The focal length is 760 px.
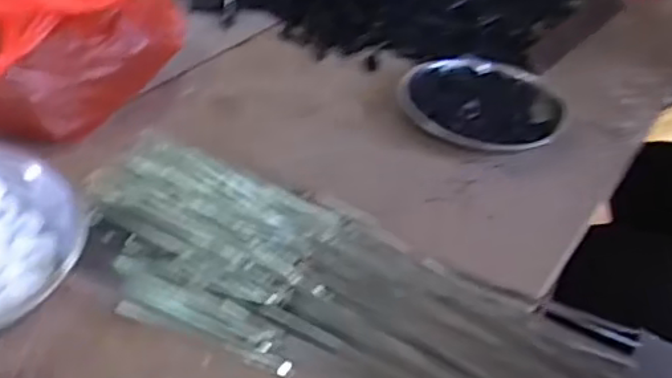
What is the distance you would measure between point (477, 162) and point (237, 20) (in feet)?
1.340

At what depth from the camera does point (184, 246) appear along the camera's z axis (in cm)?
62.4

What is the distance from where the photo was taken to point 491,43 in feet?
3.377

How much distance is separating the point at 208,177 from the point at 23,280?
0.615 ft

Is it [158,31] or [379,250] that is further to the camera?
[158,31]

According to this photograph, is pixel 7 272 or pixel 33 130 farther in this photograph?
pixel 33 130

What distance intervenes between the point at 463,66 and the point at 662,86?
26.5cm

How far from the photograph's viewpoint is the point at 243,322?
1.902 feet

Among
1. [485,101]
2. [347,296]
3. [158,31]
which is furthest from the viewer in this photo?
[485,101]

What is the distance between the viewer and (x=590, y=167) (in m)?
0.809

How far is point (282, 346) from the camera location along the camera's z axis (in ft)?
1.854

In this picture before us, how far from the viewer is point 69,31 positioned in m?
0.727

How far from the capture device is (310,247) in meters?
0.619

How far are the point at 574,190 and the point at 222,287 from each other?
38.8 centimetres

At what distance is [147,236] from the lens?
62.9cm

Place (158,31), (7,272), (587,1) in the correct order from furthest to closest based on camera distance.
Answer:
(587,1)
(158,31)
(7,272)

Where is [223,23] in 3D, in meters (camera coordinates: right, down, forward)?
(-0.150, -0.220, 1.011)

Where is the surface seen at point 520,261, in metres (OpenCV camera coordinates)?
(0.177, 0.071, 0.749)

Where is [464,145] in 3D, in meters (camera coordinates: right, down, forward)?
(0.135, -0.046, 0.817)

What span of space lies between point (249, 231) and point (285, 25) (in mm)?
467

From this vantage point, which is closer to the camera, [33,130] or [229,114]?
[33,130]

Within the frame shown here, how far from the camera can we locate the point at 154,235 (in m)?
0.630

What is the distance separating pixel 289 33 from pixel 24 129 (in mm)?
409
